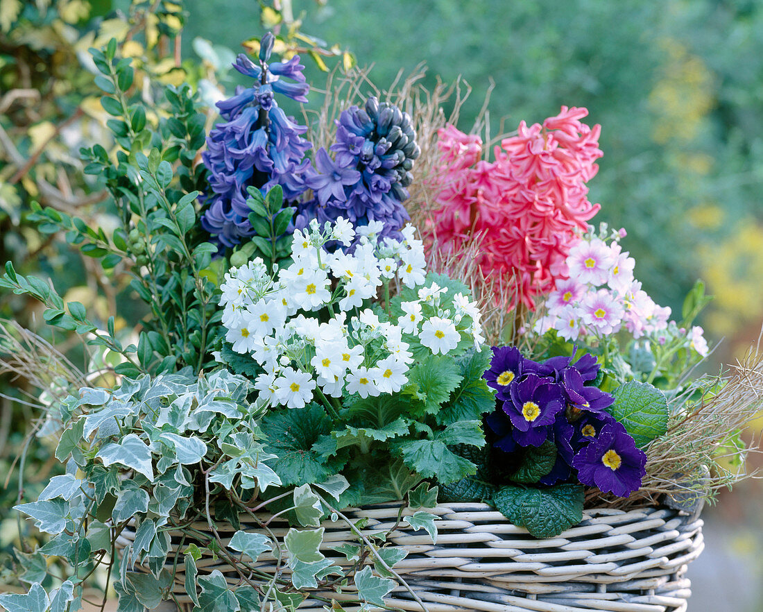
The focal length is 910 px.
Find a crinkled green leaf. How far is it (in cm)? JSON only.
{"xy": [542, 507], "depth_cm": 42.4}
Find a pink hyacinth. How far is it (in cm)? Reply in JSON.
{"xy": [518, 199], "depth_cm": 53.3}
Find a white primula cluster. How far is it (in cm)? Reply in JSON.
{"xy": [336, 319], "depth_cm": 41.8}
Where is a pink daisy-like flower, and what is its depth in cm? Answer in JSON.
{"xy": [590, 261], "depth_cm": 51.0}
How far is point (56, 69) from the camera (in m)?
0.711
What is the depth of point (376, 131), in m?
0.479
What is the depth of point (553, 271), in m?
0.548
